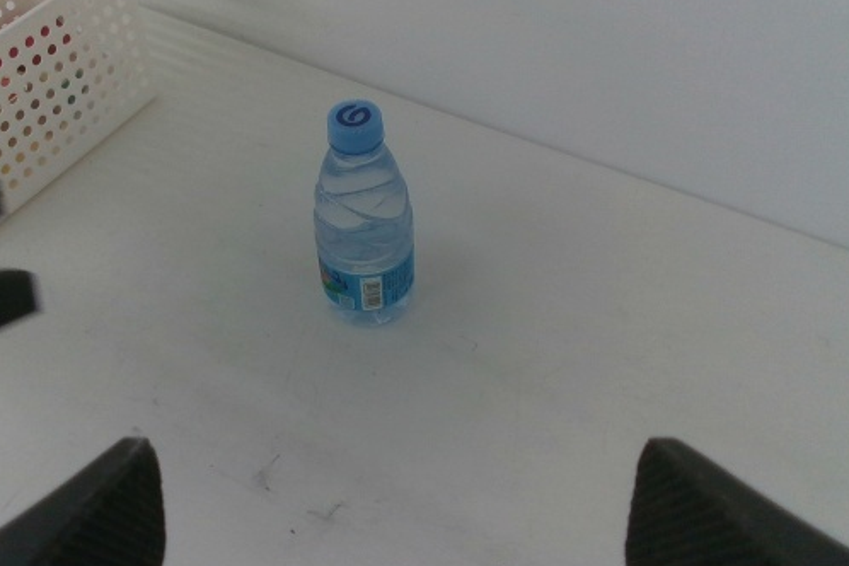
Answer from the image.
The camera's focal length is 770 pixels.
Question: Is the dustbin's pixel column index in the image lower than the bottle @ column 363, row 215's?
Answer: yes

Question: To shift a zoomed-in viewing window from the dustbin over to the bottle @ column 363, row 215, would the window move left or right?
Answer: right

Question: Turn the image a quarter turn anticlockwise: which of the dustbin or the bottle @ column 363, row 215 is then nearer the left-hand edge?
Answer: the dustbin

